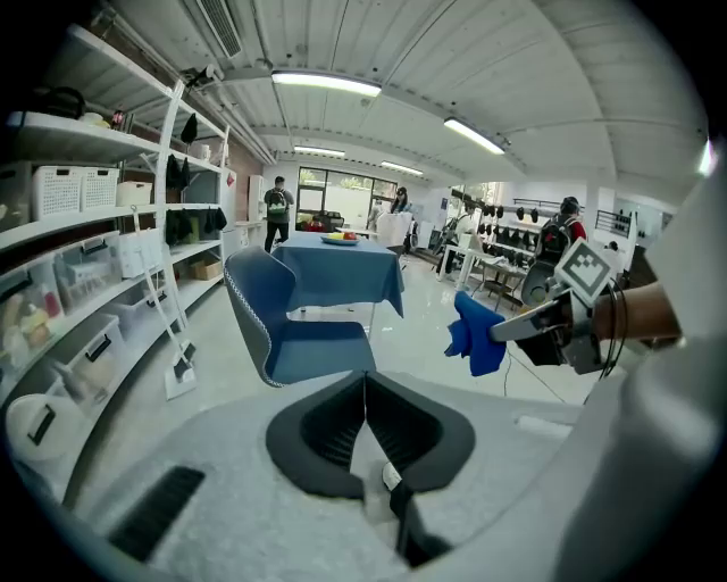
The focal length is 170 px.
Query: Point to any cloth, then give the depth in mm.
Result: [478, 335], 216 millimeters
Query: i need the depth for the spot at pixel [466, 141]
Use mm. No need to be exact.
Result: 2363
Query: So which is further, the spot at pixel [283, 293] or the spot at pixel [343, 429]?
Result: spot at pixel [283, 293]
